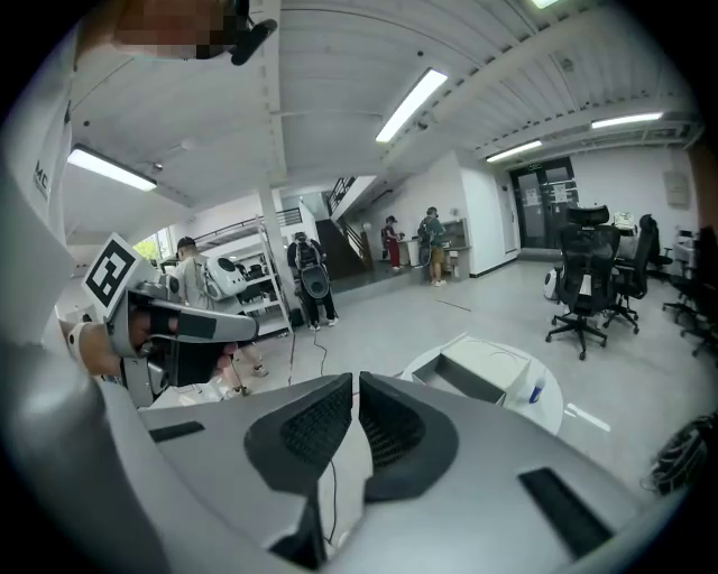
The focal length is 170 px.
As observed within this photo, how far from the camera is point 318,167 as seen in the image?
2638 millimetres

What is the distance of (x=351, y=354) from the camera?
1760 millimetres

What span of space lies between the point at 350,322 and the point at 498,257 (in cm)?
378.9

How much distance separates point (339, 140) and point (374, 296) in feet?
9.427

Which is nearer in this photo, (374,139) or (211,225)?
(374,139)

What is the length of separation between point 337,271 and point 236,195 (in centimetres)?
345.7

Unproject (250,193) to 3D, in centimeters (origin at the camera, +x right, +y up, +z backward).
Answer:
(-190.5, 171.2, -247.0)

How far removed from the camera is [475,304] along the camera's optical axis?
2.148 meters

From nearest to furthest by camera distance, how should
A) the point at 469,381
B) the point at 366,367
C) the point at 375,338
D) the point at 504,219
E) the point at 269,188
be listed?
1. the point at 469,381
2. the point at 366,367
3. the point at 375,338
4. the point at 269,188
5. the point at 504,219

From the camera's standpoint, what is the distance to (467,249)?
3118mm

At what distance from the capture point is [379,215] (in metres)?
5.411

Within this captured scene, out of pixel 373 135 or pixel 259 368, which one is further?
pixel 373 135

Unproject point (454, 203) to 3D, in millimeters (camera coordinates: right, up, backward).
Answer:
(2020, 1817, -3058)

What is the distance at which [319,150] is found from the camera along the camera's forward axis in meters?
2.216

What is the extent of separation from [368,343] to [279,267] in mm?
1971

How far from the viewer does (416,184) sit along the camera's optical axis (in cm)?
378.0

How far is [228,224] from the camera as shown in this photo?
516.7cm

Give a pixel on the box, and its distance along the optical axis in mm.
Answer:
(482, 376), 351 mm
